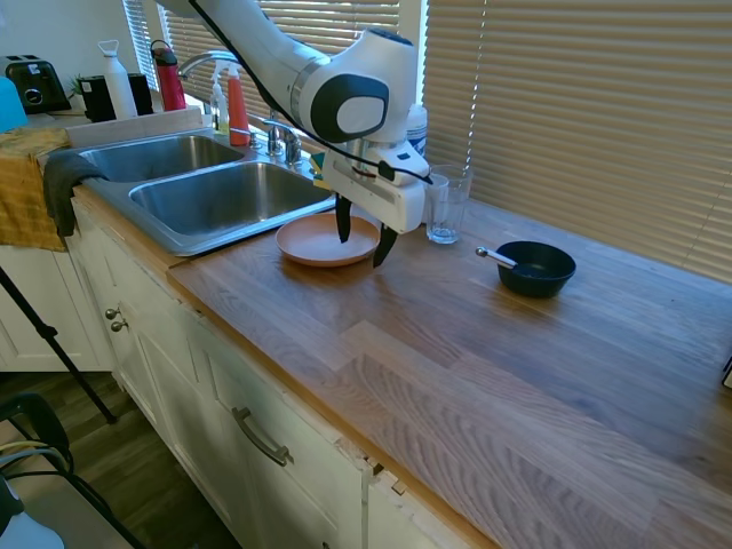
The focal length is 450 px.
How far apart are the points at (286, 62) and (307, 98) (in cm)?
7.5
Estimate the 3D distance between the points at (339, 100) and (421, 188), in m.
0.18
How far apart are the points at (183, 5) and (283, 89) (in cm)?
18.2
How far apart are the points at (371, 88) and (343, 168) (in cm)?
19.2
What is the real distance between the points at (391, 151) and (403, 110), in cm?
5.7
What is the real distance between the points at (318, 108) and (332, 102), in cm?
1.7
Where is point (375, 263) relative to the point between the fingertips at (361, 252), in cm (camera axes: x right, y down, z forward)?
2.3, 2.1, -3.6
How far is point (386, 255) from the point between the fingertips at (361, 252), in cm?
5.5
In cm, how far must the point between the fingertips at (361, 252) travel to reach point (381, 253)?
6.3
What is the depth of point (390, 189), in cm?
63.3
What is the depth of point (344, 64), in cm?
52.7
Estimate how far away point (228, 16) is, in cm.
49.9
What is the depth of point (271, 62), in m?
0.57
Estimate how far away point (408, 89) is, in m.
0.58
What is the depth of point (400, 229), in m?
0.66
